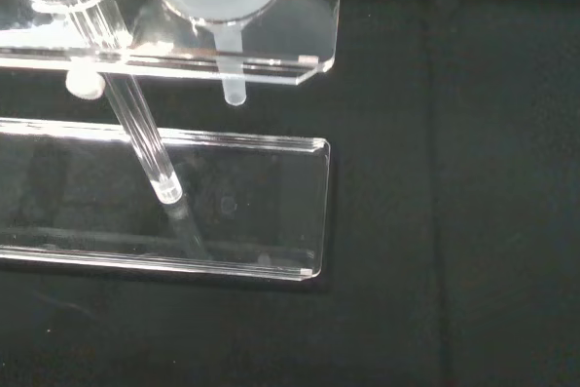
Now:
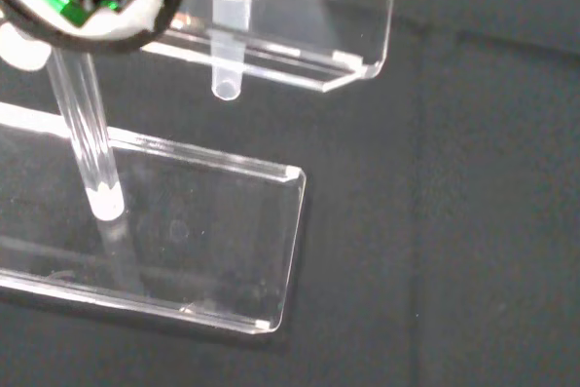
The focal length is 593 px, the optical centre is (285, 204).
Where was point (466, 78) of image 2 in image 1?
[469, 34]
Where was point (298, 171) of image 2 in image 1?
[323, 141]
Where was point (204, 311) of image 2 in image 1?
[259, 267]
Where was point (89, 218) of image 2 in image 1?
[156, 204]
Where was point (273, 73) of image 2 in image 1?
[260, 77]
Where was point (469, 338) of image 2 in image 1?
[487, 264]
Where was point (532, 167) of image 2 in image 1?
[537, 106]
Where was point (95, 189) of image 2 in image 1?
[157, 180]
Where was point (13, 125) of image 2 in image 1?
[86, 137]
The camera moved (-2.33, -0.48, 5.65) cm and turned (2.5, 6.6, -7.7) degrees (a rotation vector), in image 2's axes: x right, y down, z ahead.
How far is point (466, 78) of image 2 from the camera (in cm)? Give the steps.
Match in image 1: (469, 34)
Lens distortion: small
Corrected for the turn = (469, 34) rotated by (-2.5, -6.6, 7.7) degrees = (413, 87)
Shift in x = 413 - 466 = -53 px
Pixels from centre = 413 - 285 = 128 px
Depth = (focal length * move right - pixels from centre * move ahead) / shift = (593 * (-2.33) - 128 * 5.65) / (-53) = (-1381.69 - 723.2) / (-53) = -2104.89 / (-53) = 39.7 cm
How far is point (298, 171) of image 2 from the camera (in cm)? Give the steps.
Match in image 1: (323, 141)
Lens distortion: small
Corrected for the turn = (323, 141) rotated by (-2.5, -6.6, 7.7) degrees = (261, 168)
Shift in x = 261 - 298 = -37 px
Pixels from centre = 261 - 285 = -24 px
Depth = (focal length * move right - pixels from centre * move ahead) / shift = (593 * (-2.33) - (-24) * 5.65) / (-37) = (-1381.69 - (-135.6)) / (-37) = -1246.09 / (-37) = 33.7 cm
